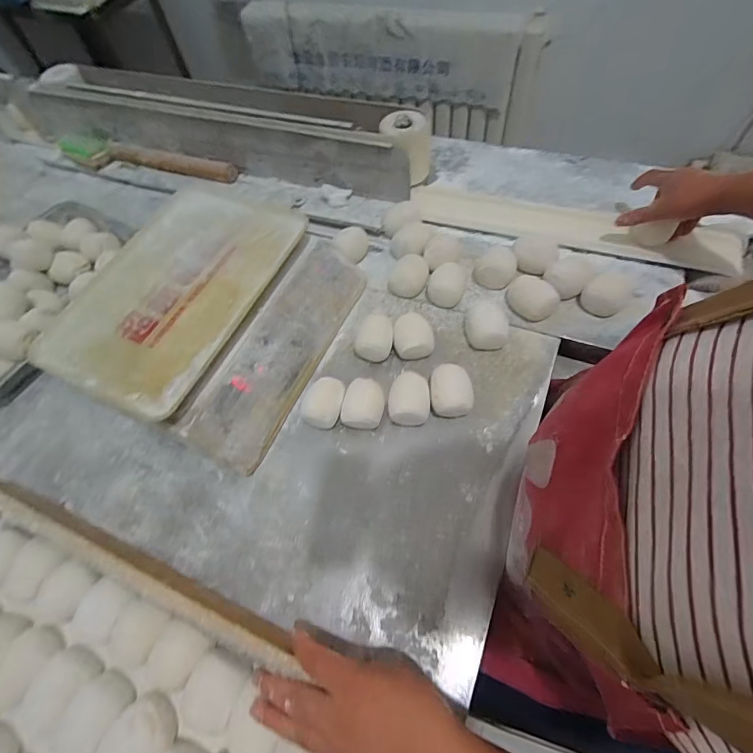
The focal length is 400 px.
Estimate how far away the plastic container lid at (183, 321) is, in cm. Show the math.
Opposite edges: (241, 200), (95, 395)
Real size ≈ 32.2 cm
Size in pixels = √((241 − 95)² + (395 − 200)²) = 244 px
Depth = focal length × real size ÷ size in pixels = 400 × 32.2 ÷ 244 = 52.8 cm
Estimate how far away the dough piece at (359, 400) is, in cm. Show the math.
Opposite edges: (362, 377), (362, 430)
Real size ≈ 6.5 cm
Size in pixels = 430 − 377 = 53 px
Depth = focal length × real size ÷ size in pixels = 400 × 6.5 ÷ 53 = 49.1 cm
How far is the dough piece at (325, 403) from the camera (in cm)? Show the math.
Opposite edges: (330, 376), (315, 427)
Real size ≈ 6.7 cm
Size in pixels = √((330 − 315)² + (427 − 376)²) = 53 px
Depth = focal length × real size ÷ size in pixels = 400 × 6.7 ÷ 53 = 50.6 cm
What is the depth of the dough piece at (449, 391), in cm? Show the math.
Opposite edges: (450, 363), (450, 418)
Real size ≈ 6.8 cm
Size in pixels = 418 − 363 = 55 px
Depth = focal length × real size ÷ size in pixels = 400 × 6.8 ÷ 55 = 49.5 cm
